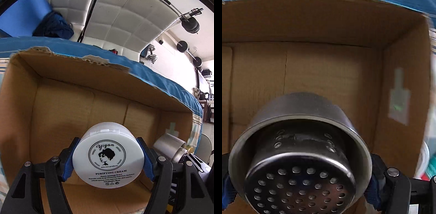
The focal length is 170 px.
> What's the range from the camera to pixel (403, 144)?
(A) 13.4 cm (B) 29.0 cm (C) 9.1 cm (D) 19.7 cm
(A) 13.4 cm
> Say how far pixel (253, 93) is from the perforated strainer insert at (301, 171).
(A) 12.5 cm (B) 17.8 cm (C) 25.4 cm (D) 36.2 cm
(B) 17.8 cm
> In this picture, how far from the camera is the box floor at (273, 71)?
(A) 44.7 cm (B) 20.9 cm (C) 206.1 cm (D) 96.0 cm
(B) 20.9 cm
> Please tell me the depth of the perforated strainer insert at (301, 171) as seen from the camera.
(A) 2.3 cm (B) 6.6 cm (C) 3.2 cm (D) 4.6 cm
(B) 6.6 cm
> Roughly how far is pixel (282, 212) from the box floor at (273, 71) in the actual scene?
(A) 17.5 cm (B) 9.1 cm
(A) 17.5 cm
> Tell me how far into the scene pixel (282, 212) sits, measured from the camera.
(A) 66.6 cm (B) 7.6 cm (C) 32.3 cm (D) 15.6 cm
(B) 7.6 cm
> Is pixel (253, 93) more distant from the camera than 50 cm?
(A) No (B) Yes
(A) No
